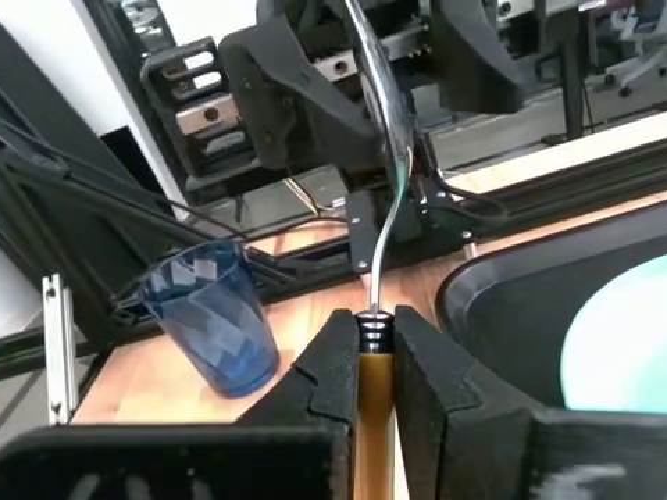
Prompt: Quick check: width of the cup seen at [199, 297]?
Response: 2.8 inches

Prompt: Give the true size of the cup seen at [199, 297] along its longest axis.
Response: 5.1 inches

Prompt: How far is the cup seen at [199, 297] from me, looking through this camera?
Response: 12.8 inches

